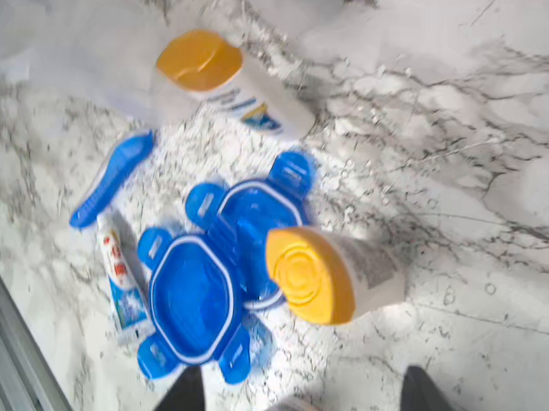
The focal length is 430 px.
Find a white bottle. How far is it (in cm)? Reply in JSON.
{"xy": [207, 66], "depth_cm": 20.9}
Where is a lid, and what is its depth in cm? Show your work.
Pixel: (309, 273)
Edges: (283, 292), (339, 257)
Apparent size = √((339 − 283)² + (292 − 257)²) = 66 px
True size ≈ 2.5 cm
Depth = focal length × true size / apparent size = 430 × 2.5 / 66 = 16.3 cm
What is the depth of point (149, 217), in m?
0.36
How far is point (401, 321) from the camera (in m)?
0.26
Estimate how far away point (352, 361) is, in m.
0.26
